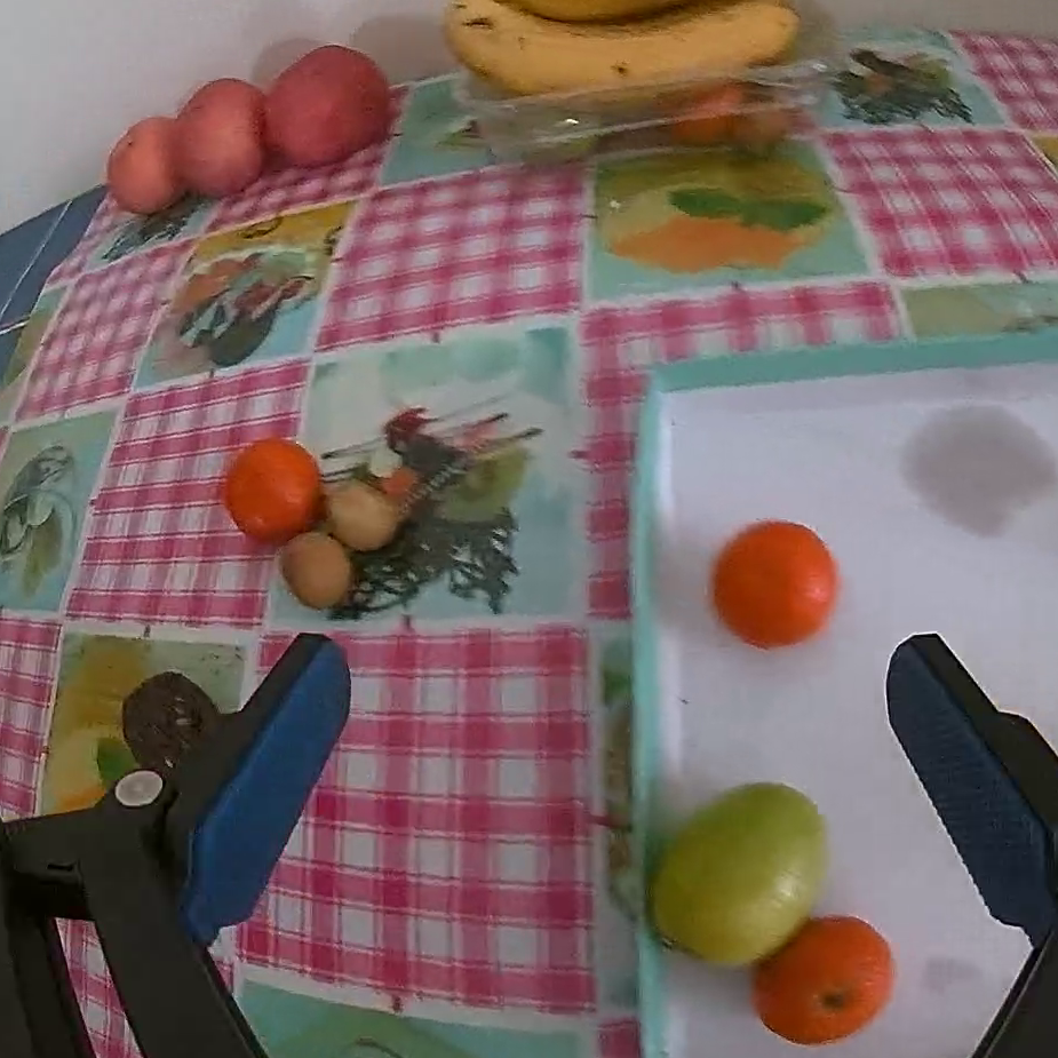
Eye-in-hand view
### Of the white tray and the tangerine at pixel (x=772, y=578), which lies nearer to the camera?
tangerine

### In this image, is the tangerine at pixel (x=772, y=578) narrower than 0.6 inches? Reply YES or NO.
NO

